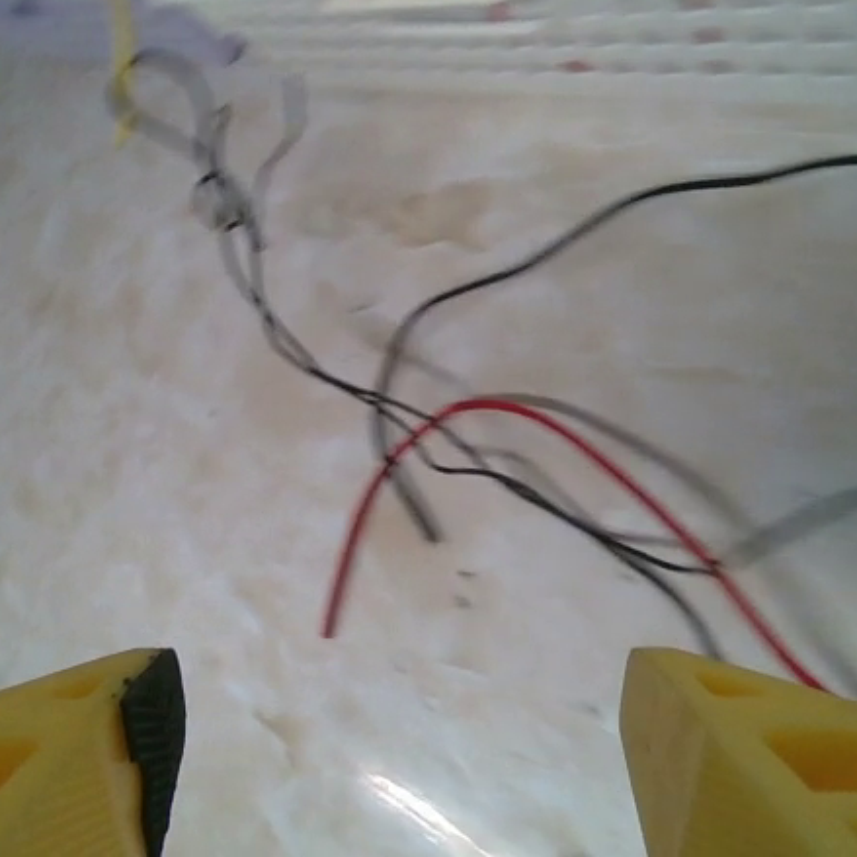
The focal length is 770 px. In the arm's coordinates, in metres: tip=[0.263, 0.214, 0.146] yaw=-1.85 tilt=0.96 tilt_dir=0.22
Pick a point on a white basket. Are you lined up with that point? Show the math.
White basket: at (651, 20)
Going straight down, the gripper lands at: (688, 678)
Error right in the image ≈ 0.025 m (measured parallel to the ground, though from here the point appears left of the landing spot)
Error up in the image ≈ 0.160 m
Image right, in the arm's axes = (cos(yaw), sin(yaw)) = (cos(-1.85), sin(-1.85)) = (-0.276, -0.961)
Image up, in the arm's axes = (-sin(yaw), cos(yaw)) = (0.961, -0.276)
Move = error right × image right + error up × image up = 0.025 × (-0.276, -0.961) + 0.160 × (0.961, -0.276) = (0.147, -0.068) m
Target = tip + move = (0.263, 0.214) + (0.147, -0.068) = (0.410, 0.146) m
Length of the move = √(0.147² + (-0.068)²) = 0.162 m
Lined up (within 0.02 m)? 0.162 ≥ 0.02, so no
